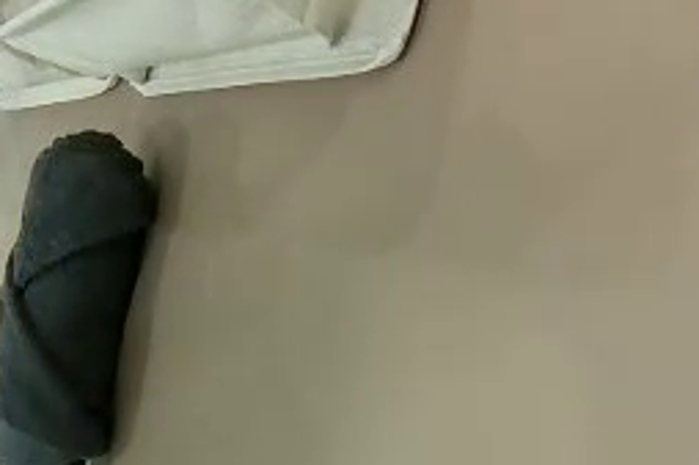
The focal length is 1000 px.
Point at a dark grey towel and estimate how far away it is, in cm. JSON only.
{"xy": [92, 199], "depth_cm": 57.2}
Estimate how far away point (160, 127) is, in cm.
62.9
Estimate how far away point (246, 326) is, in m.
0.509
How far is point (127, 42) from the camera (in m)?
0.500
